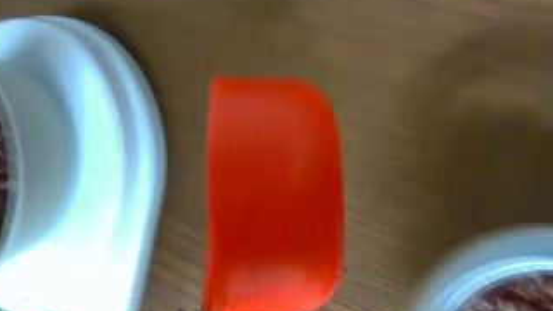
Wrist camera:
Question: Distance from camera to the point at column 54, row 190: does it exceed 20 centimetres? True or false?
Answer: true

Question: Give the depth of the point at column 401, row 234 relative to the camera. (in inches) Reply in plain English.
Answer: Relative to the camera, the point at column 401, row 234 sits at a depth of 9.8 inches.

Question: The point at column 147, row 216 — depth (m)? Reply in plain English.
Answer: From the viewpoint of this photo, the point at column 147, row 216 is 0.283 metres away.

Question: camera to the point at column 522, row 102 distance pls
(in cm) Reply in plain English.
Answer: In camera coordinates, the point at column 522, row 102 has a depth of 22.7 centimetres.

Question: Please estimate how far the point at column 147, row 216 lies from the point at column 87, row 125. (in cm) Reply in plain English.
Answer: As the crow flies, the point at column 147, row 216 to the point at column 87, row 125 is 5.6 centimetres.

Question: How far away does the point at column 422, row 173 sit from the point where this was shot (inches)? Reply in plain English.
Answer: Looking through the camera, the point at column 422, row 173 is about 9.6 inches away.

